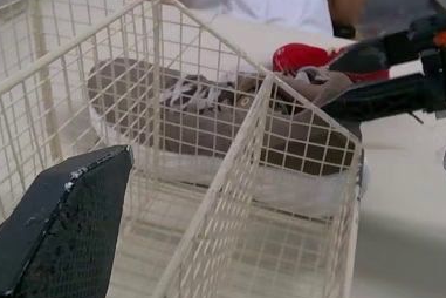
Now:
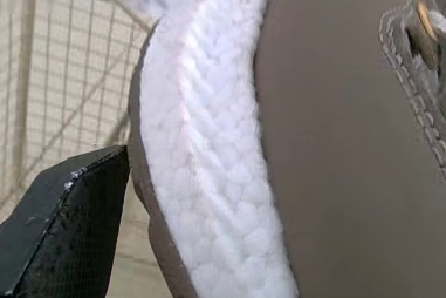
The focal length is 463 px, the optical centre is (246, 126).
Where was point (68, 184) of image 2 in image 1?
on the gripper
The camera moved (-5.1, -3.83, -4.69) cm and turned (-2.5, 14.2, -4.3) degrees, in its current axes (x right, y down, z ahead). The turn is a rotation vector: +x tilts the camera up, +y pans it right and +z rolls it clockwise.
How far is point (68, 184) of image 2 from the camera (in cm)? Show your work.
Match in image 1: it moves with the camera, so can't triangulate
Depth ≈ 7.1 cm
